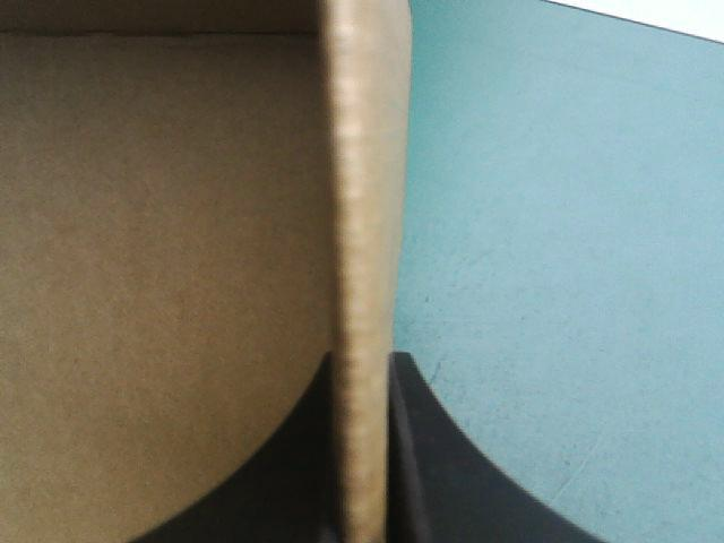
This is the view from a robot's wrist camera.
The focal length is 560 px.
How much distance separates the camera from pixel (603, 42)?
A. 0.41 meters B. 0.10 meters C. 0.26 meters D. 0.16 meters
A.
What's the distance to pixel (455, 227) from the camera position?
A. 0.08 meters B. 0.17 meters C. 0.36 meters
C.
What is the depth value of pixel (576, 459)?
A. 0.30 meters B. 0.16 meters
A.
I'd like the distance from the camera to pixel (720, 209).
A. 0.35 meters B. 0.08 meters C. 0.04 meters D. 0.17 meters
A.
Find the distance between pixel (643, 506) and the camera.
A. 0.29 meters B. 0.20 meters
A.
What's the distance to pixel (706, 66) from the camera position?
A. 0.18 meters B. 0.40 meters C. 0.27 meters
B.
How far does pixel (598, 48) lie from the point of view of this shot?
A. 0.71 meters B. 0.41 meters
B.
